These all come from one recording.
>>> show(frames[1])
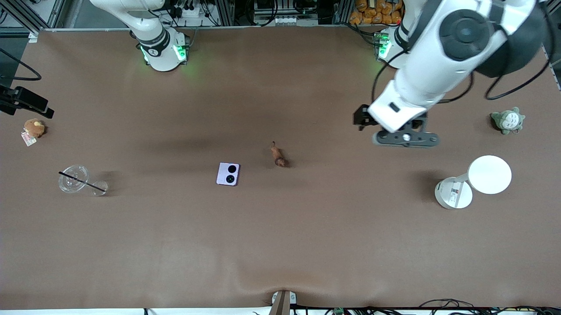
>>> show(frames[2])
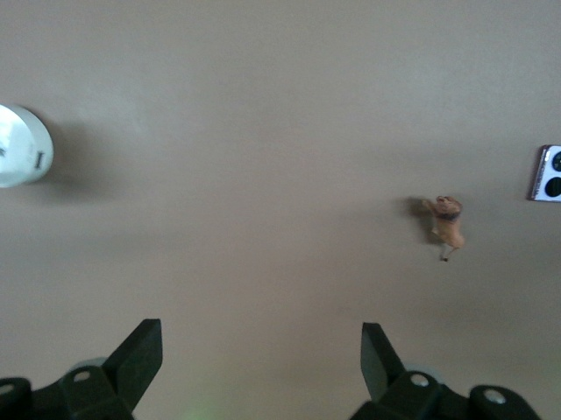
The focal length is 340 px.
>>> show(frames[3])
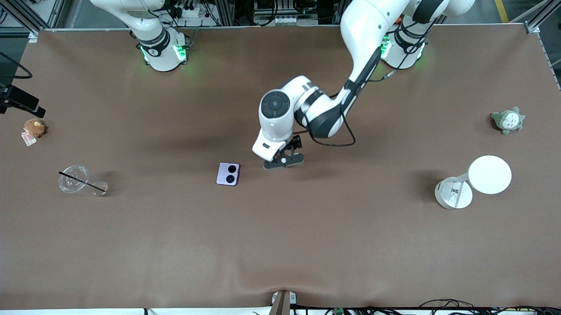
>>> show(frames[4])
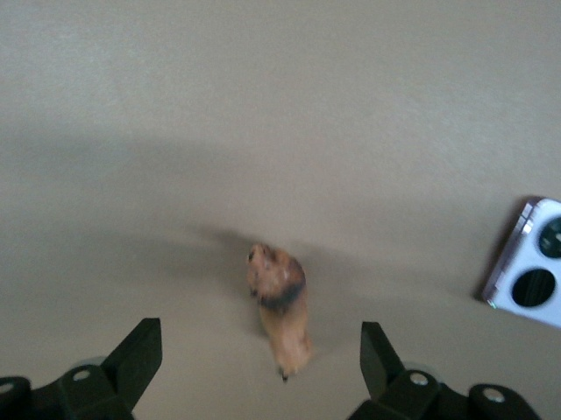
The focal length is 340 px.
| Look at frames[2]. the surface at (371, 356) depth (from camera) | 5.3 inches |
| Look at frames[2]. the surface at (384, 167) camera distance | 20.6 inches |
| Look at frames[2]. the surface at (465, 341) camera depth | 23.6 inches |
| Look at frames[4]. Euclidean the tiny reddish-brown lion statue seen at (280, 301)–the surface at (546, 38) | 9.4 inches |
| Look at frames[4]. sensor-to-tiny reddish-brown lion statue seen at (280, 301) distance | 7.3 inches |
